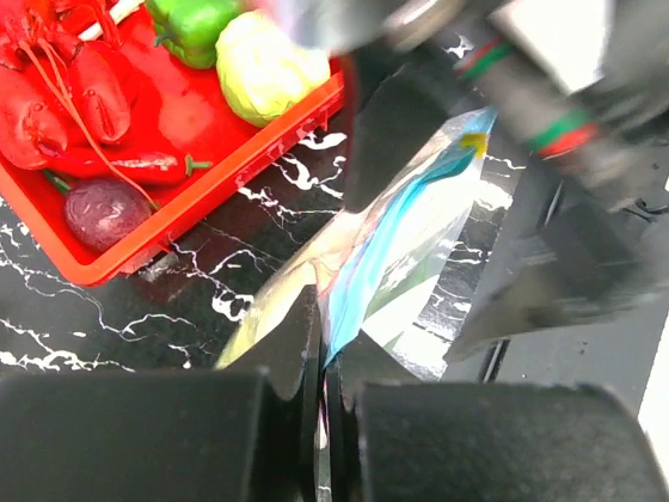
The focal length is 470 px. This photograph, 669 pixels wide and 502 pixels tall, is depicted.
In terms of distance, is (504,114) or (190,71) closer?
(504,114)

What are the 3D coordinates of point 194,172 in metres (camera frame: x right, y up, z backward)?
(-0.126, 0.070, -0.414)

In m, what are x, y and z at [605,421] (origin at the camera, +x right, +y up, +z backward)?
(0.021, -0.013, -0.036)

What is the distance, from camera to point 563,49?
96 millimetres

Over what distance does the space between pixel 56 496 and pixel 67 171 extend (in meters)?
0.402

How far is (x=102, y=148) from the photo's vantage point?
0.356 meters

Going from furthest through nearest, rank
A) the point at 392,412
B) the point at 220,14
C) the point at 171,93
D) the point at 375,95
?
the point at 171,93 → the point at 220,14 → the point at 375,95 → the point at 392,412

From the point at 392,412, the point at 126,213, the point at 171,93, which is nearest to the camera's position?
the point at 392,412

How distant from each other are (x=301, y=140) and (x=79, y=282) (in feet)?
0.727

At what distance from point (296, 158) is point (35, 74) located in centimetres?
21.3

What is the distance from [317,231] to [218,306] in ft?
0.352

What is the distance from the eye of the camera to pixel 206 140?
42.3 centimetres

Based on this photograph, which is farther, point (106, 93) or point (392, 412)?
point (106, 93)

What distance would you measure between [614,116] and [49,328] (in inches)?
16.92

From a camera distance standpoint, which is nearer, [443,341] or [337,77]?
[337,77]

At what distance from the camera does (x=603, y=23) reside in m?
0.102

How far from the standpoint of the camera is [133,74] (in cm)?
40.8

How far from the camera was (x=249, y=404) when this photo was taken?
37 mm

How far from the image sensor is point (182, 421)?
0.036 m

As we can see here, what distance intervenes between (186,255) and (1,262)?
0.530 ft

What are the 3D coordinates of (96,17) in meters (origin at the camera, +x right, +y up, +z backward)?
(-0.203, 0.199, -0.387)

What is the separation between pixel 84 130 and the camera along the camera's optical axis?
1.080ft

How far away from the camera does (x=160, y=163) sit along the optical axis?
1.269 ft
